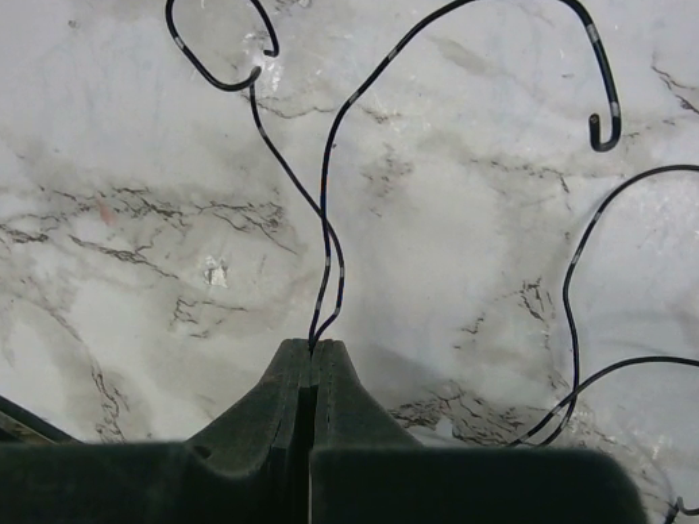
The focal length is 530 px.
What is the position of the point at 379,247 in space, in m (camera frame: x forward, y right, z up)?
(0.174, 0.010, 0.004)

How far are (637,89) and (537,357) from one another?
8.3cm

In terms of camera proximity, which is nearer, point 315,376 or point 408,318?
point 315,376

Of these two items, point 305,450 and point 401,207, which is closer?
point 305,450

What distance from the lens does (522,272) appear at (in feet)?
0.541

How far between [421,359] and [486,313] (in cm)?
2.6

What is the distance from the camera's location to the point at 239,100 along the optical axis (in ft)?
0.593

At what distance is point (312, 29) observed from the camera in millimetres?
174

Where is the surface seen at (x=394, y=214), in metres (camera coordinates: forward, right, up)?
(0.172, 0.014, 0.015)

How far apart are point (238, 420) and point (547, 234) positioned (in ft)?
0.375

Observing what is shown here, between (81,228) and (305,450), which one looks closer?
(305,450)

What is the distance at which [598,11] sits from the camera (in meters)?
0.155

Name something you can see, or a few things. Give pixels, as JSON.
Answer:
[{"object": "thin black cable", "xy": [325, 212]}]

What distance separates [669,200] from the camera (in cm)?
15.5

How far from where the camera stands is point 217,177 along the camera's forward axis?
18.4 cm

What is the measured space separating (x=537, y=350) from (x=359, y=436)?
0.337 ft

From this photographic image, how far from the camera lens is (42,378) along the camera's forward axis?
8.15 inches

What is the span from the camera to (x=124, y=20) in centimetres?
18.8
